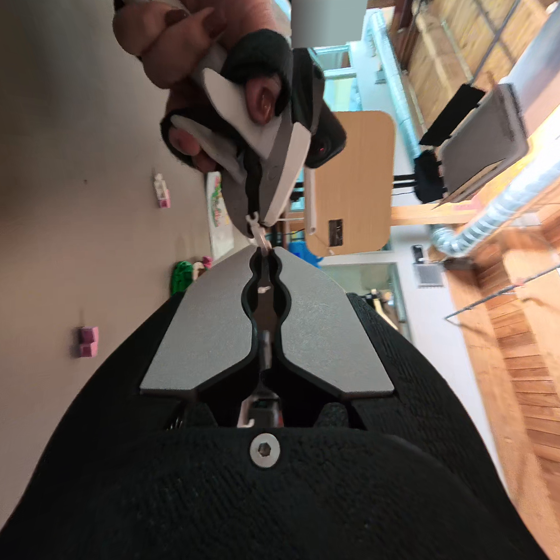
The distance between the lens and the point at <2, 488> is 10.8 cm.
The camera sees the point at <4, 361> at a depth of 10.8 cm.
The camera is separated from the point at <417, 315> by 403.8 cm.
